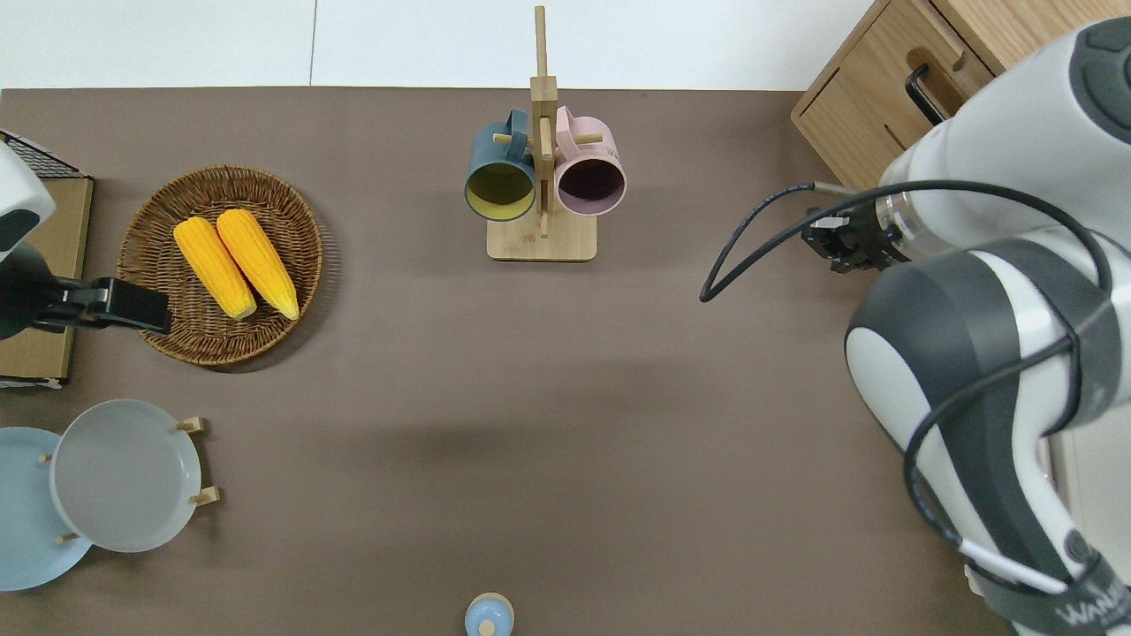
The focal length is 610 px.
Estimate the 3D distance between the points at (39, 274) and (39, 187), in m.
0.081
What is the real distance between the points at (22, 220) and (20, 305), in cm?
7.5
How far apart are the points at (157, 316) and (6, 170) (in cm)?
15.1
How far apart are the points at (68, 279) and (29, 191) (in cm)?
12.1
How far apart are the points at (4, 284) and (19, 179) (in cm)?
7.5
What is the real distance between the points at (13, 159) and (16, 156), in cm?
0.5
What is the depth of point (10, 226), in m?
0.352
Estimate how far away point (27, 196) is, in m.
0.350
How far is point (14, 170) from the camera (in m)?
0.353
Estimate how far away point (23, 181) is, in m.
0.353
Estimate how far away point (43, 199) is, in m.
0.357
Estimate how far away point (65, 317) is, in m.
0.446
